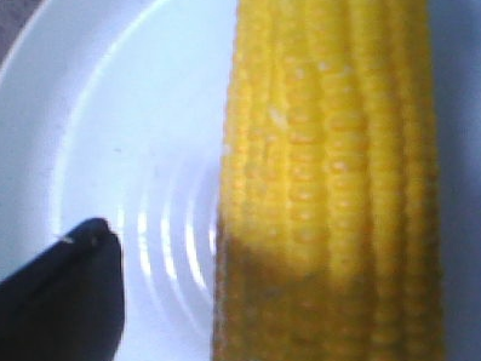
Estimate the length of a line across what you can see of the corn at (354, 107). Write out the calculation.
Physical size: about 4.3 cm
Endpoints: (227, 107), (433, 107)
Size in pixels = 433 - 227 = 206 px
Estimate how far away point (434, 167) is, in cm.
12.3
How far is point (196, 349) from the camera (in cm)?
16.1
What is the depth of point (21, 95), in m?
0.163
